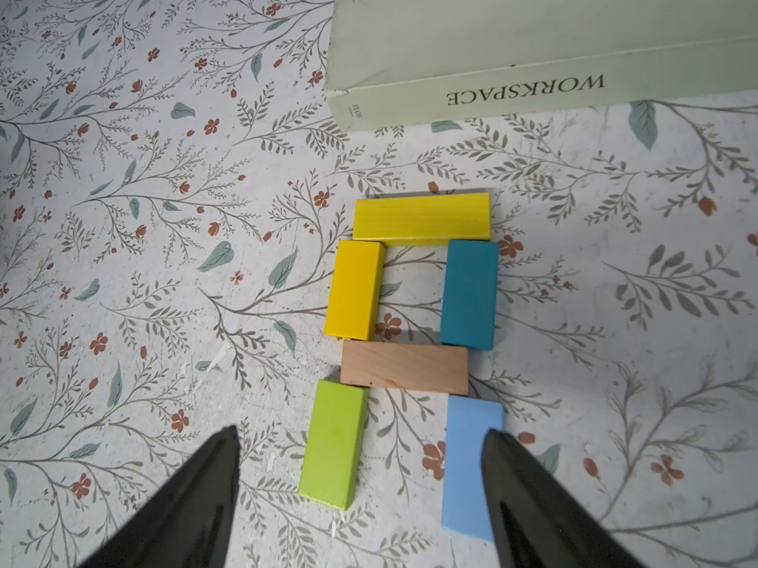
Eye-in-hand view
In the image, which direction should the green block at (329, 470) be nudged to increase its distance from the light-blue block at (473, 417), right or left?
left
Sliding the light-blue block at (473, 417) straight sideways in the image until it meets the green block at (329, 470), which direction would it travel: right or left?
left
